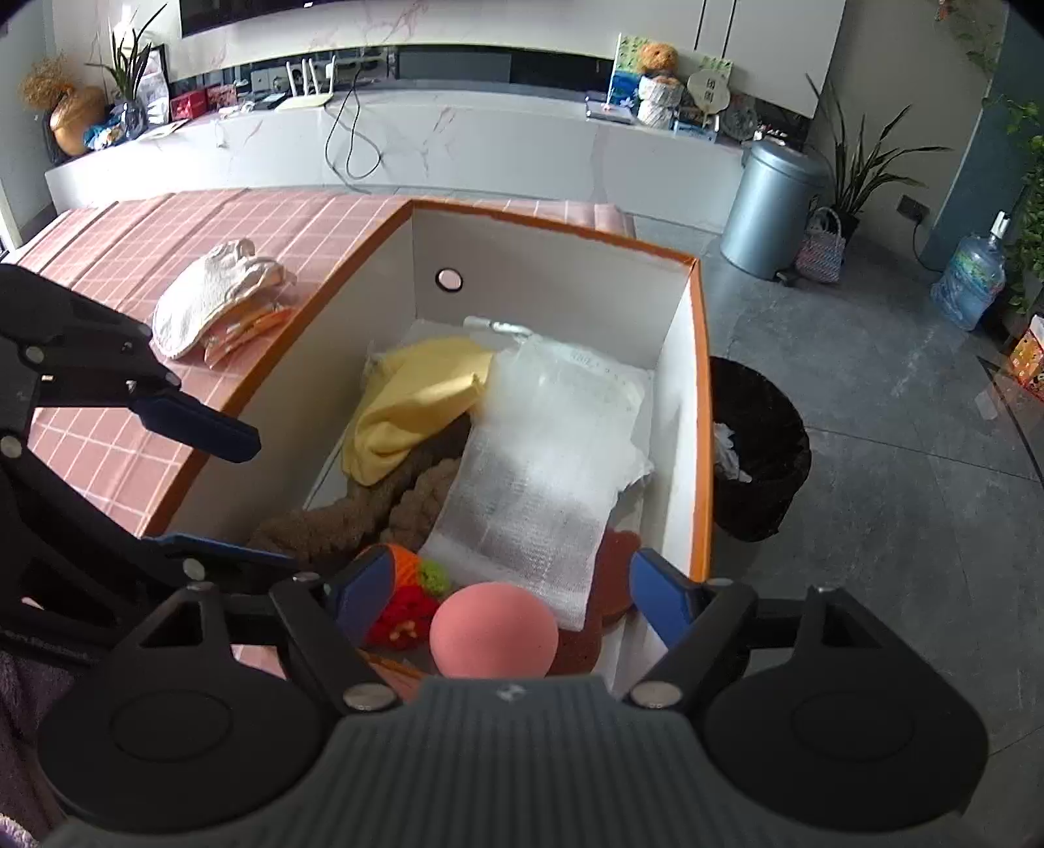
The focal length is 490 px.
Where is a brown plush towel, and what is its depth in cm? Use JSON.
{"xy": [392, 496], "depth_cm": 26.7}
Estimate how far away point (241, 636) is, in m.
0.075
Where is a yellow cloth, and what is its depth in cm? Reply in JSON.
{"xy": [417, 405], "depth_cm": 25.3}
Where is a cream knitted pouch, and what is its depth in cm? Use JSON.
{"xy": [209, 301], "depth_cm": 34.7}
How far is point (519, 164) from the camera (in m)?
1.349
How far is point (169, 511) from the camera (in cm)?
16.4
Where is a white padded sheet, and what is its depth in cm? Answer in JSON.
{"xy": [548, 470], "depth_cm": 26.3}
